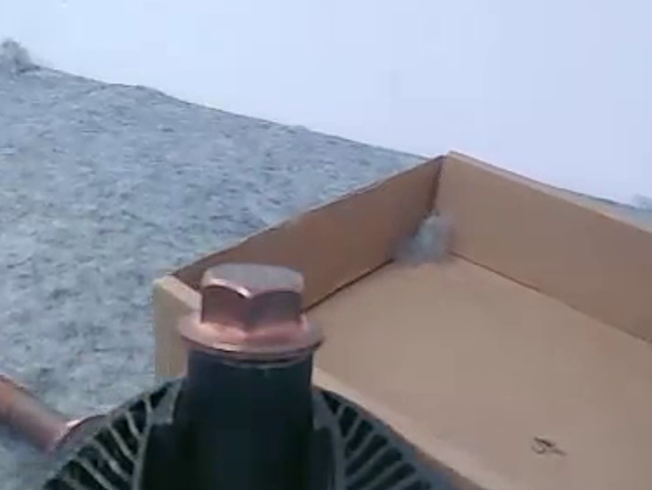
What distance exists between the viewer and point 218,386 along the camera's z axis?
111 mm

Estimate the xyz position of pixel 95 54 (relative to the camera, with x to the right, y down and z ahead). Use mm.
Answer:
(-151, -124, 505)

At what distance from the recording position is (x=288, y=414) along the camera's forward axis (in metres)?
0.114

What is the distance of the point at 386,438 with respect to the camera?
0.110 metres

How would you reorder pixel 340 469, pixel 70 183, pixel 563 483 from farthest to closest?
pixel 70 183 > pixel 563 483 > pixel 340 469

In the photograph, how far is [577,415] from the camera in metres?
0.242

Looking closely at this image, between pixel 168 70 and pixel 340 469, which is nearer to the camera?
pixel 340 469

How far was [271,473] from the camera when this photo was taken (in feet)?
0.378

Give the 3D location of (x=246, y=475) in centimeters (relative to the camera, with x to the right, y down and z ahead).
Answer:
(-1.1, 3.3, 11.4)

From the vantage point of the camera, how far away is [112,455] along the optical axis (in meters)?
0.104

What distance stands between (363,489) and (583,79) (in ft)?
1.130

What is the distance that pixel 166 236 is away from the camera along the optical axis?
1.057ft

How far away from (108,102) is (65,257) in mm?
188

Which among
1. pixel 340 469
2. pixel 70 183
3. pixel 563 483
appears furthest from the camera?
pixel 70 183

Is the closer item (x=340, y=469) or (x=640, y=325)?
(x=340, y=469)

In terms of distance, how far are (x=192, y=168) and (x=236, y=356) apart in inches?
11.43

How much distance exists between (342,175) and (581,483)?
218 mm

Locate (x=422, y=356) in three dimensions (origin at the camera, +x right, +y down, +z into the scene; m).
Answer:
(0.031, 0.036, 0.260)

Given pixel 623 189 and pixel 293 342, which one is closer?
pixel 293 342

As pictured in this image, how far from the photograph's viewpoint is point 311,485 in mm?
119

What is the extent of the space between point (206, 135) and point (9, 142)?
0.338 ft

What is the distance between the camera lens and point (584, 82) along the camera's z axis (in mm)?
402

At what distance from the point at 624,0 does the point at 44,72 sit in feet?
1.133
